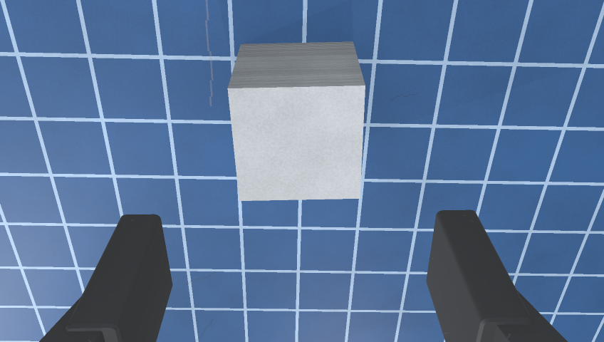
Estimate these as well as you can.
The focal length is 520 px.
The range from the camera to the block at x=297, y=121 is 17.8 cm.
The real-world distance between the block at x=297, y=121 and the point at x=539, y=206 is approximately 14.5 cm.
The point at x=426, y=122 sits 23.0 cm from the camera.
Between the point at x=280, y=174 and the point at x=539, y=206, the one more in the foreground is the point at x=280, y=174.
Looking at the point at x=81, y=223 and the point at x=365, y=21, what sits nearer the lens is the point at x=365, y=21.
